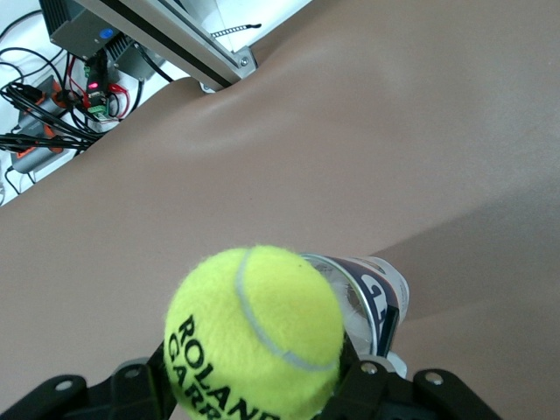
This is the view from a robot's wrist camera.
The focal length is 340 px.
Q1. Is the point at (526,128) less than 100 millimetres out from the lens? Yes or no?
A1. no

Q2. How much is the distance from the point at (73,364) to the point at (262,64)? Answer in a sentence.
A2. Measured point to point, the point at (73,364) and the point at (262,64) are 520 millimetres apart.

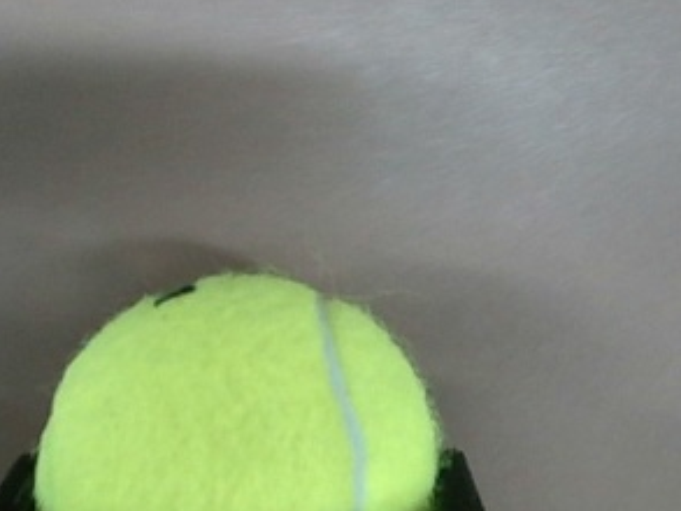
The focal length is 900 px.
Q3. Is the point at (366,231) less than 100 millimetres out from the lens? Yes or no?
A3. no

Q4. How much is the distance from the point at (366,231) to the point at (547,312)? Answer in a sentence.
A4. Measured point to point, the point at (366,231) and the point at (547,312) are 44 millimetres apart.

